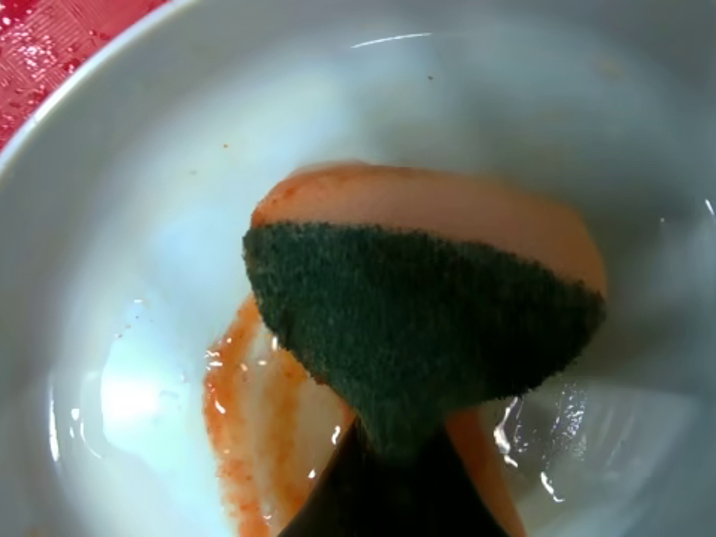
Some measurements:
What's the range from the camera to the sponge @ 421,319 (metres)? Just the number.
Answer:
0.07
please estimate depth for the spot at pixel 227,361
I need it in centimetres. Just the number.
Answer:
10
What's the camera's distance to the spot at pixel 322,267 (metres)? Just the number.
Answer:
0.08
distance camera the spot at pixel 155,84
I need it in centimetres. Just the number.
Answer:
8
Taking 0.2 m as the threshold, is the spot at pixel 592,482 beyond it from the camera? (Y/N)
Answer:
N.
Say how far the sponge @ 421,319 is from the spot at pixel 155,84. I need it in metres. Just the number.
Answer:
0.06
